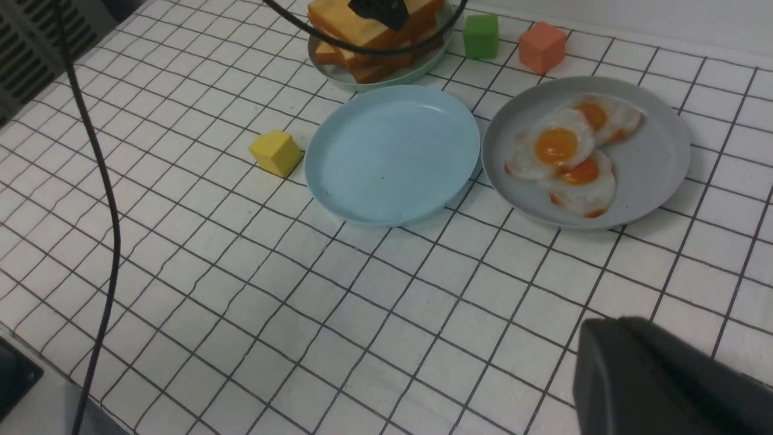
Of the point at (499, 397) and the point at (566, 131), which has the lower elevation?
the point at (499, 397)

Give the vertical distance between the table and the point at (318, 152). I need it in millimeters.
approx. 16 millimetres

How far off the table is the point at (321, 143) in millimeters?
approx. 16 millimetres

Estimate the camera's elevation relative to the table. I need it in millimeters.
approx. 440 millimetres

